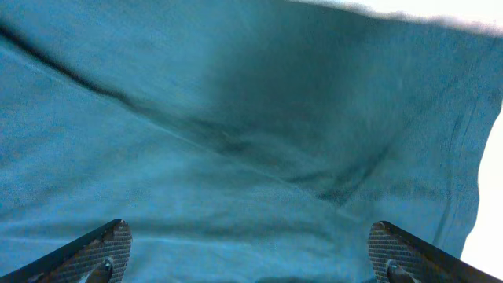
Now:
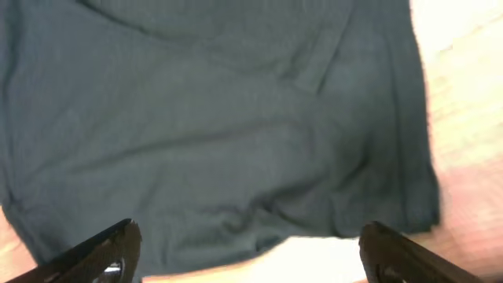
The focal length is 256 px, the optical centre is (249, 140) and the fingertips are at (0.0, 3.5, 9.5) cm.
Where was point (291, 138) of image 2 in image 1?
[315, 248]
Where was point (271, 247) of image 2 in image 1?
out of view
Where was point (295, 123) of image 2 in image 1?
[323, 234]
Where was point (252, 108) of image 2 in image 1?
[276, 215]
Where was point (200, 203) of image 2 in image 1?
[194, 280]
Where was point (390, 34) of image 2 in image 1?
[454, 180]
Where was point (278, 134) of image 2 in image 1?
[301, 241]
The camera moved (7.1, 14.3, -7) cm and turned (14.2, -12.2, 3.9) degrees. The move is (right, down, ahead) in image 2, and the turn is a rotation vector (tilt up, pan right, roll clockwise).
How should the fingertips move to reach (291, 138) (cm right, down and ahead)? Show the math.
Same point in image 1: (315, 248)
Lens distortion: small
Corrected for the turn = (315, 248) rotated by (-14.2, 12.2, -3.9) degrees = (407, 341)
Parallax in y = 341 - 138 = 203 px
Pixels from centre = 341 - 140 = 201 px
Depth = (focal length * move down - pixels from centre * move ahead) / parallax = (256 * 14.3 - 201 * (-7)) / 203 = (3660.8 - (-1407)) / 203 = 5067.8 / 203 = 25.0 cm
Right of the camera = (x - centre x) * depth / focal length = (291 - 249) * 25.0 / 256 = 4.1 cm
Down from the camera = (y - centre y) * depth / focal length = (138 - 140) * 25.0 / 256 = -0.2 cm
From the fingertips = (right, down, depth) - fingertips = (4.1, -0.2, 25.0) - (0.0, 3.5, 9.5) = (4.1, -3.7, 15.5) cm
Is that point where the fingertips would close? no
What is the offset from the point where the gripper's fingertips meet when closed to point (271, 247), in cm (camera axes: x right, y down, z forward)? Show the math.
Same point in image 1: out of view, so can't triangulate
Estimated depth ≈ 28.7 cm
Right of the camera = (x - centre x) * depth / focal length = (271 - 249) * 28.7 / 256 = 2.5 cm
Down from the camera = (y - centre y) * depth / focal length = (247 - 140) * 28.7 / 256 = 12.0 cm
From the fingertips = (right, down, depth) - fingertips = (2.5, 12.0, 28.7) - (0.0, 3.5, 9.5) = (2.5, 8.5, 19.2) cm
Is that point where the fingertips would close? no
